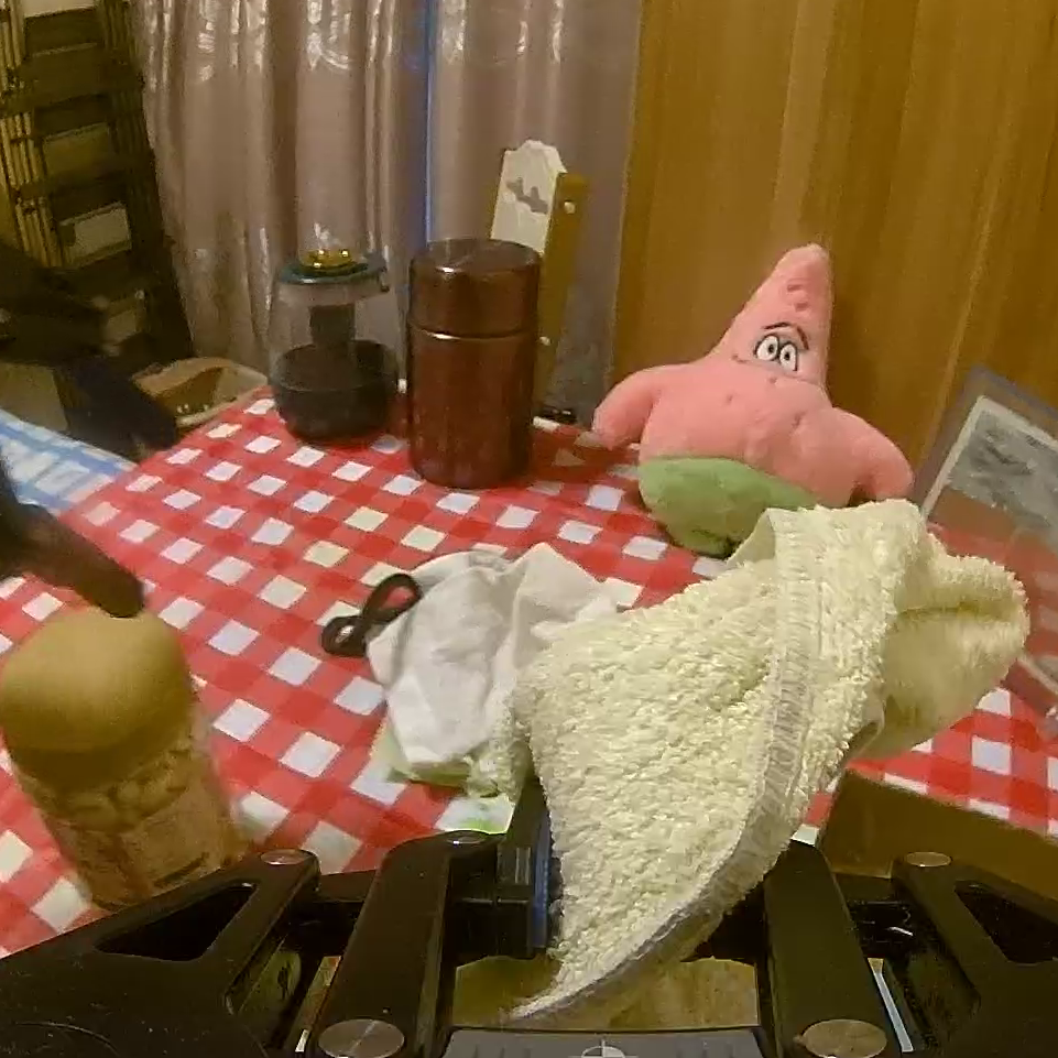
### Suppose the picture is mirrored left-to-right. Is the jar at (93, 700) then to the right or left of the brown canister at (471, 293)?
right

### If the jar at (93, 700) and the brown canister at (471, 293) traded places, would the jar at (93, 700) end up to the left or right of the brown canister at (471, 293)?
right

